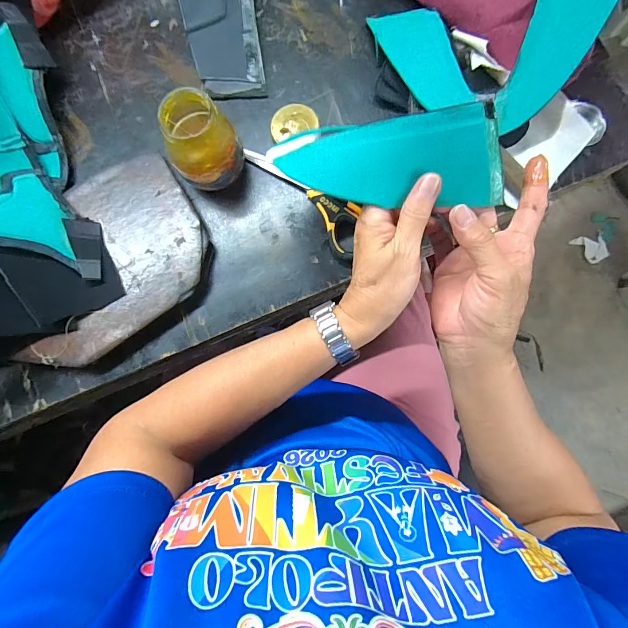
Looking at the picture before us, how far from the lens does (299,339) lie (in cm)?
28.4

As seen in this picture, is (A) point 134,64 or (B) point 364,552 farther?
(A) point 134,64

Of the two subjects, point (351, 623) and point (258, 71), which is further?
point (258, 71)

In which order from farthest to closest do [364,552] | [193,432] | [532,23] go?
[532,23] → [193,432] → [364,552]

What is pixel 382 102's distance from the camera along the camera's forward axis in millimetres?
398

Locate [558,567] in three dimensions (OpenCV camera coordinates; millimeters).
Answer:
(128, 133, 186)

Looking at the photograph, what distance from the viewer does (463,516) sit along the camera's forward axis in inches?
8.43

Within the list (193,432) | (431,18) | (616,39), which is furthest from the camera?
(616,39)

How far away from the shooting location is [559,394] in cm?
107.2

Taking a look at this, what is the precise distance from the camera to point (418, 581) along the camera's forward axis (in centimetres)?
18.5

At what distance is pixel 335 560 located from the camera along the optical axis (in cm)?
18.4

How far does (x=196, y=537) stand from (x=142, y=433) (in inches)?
4.02

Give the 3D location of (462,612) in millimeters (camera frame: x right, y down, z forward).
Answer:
(71, 143, 169)

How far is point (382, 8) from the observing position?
0.412m

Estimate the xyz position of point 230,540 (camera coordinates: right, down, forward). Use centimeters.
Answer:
(-4.6, 12.4, 19.3)

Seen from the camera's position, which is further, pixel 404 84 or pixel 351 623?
pixel 404 84

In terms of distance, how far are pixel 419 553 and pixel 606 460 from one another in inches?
46.42

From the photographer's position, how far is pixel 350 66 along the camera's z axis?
1.344ft

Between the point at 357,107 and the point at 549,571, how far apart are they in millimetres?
434

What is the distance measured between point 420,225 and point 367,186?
4.8 cm

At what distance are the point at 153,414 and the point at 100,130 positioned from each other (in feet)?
1.107

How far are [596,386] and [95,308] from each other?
1.291 metres

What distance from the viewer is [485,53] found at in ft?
1.239
